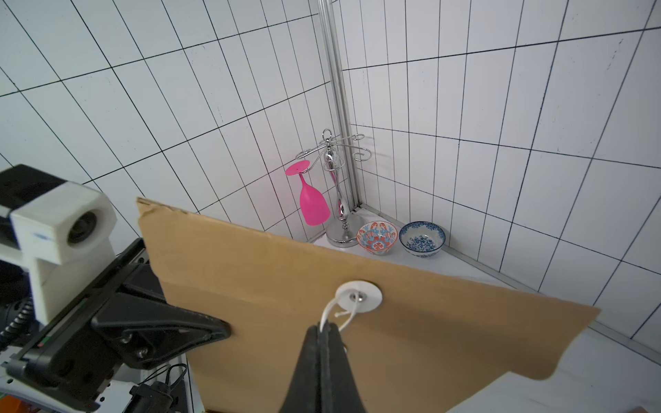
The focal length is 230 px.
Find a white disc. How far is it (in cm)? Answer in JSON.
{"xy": [370, 294], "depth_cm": 12.0}
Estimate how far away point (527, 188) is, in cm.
44.3
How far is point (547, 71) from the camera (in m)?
0.353
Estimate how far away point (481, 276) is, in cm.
57.2
